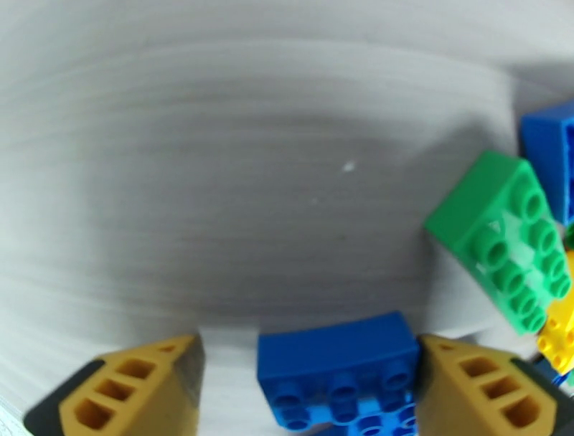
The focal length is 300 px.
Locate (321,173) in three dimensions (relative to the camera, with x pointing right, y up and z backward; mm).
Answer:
(6, 9, -77)

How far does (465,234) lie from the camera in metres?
0.07

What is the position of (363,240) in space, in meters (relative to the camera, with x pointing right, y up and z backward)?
(0.018, -0.009, -0.084)

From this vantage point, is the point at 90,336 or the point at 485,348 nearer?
the point at 485,348

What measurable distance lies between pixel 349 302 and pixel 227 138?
0.06 m

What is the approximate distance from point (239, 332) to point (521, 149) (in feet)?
0.37

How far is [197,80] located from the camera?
6.7cm

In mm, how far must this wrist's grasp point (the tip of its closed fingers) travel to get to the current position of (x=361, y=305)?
25

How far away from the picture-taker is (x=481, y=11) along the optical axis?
0.205ft

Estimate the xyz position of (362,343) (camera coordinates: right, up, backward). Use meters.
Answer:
(0.018, -0.039, -0.080)

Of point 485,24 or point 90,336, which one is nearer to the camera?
point 485,24

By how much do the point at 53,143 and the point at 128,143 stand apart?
0.03m

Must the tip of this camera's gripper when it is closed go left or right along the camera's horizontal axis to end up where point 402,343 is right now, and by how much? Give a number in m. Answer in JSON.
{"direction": "right", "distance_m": 0.027}

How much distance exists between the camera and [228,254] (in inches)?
3.26

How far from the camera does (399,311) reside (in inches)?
3.64

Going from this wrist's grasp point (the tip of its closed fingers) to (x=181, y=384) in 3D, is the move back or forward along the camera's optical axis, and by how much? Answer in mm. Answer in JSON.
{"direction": "back", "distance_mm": 24}

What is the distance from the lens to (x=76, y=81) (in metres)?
0.06

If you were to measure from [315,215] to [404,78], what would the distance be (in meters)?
0.04

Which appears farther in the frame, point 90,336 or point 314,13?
point 90,336

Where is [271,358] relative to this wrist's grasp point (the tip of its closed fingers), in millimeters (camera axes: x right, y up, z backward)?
(-11, 5, 10)

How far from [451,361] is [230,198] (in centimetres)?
7.6

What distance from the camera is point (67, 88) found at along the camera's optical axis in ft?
0.21

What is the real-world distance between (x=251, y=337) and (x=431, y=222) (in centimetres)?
6.8

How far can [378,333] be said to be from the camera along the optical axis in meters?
0.08

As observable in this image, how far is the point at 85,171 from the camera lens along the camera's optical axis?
7.2cm
